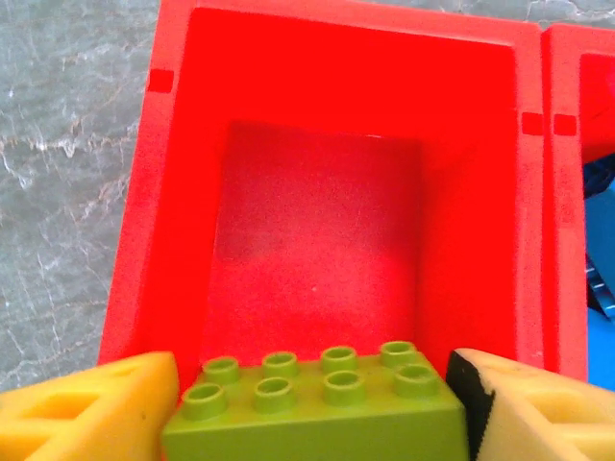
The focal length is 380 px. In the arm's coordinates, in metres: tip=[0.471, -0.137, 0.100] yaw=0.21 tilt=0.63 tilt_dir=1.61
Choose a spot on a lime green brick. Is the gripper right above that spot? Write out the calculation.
Lime green brick: pixel (340, 407)
Going straight down, the gripper lands at: (307, 371)
Error right in the image ≈ 0.005 m
Error up in the image ≈ -0.004 m
Image right, in the arm's axes = (cos(yaw), sin(yaw)) = (cos(0.21), sin(0.21)) = (0.978, 0.208)
Image up, in the arm's axes = (-sin(yaw), cos(yaw)) = (-0.208, 0.978)
Move = error right * image right + error up * image up = 0.005 * (0.978, 0.208) + (-0.004) * (-0.208, 0.978) = (0.006, -0.003) m
Goal = tip + move = (0.471, -0.137) + (0.006, -0.003) = (0.477, -0.140) m
Distance to move = sqrt(0.006^2 + (-0.003)^2) = 0.007 m
Lined up (within 0.02 m)? 0.007 < 0.02, so yes
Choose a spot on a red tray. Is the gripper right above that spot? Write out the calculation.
Red tray: pixel (336, 181)
Going straight down, the gripper lands at: (307, 371)
Error right in the image ≈ 0.024 m
Error up in the image ≈ 0.074 m
Image right, in the arm's axes = (cos(yaw), sin(yaw)) = (cos(0.21), sin(0.21)) = (0.978, 0.208)
Image up, in the arm's axes = (-sin(yaw), cos(yaw)) = (-0.208, 0.978)
Move = error right * image right + error up * image up = 0.024 * (0.978, 0.208) + 0.074 * (-0.208, 0.978) = (0.008, 0.077) m
Goal = tip + move = (0.471, -0.137) + (0.008, 0.077) = (0.479, -0.060) m
Distance to move = sqrt(0.008^2 + 0.077^2) = 0.077 m
Lined up (within 0.02 m)? 0.077 >= 0.02, so no
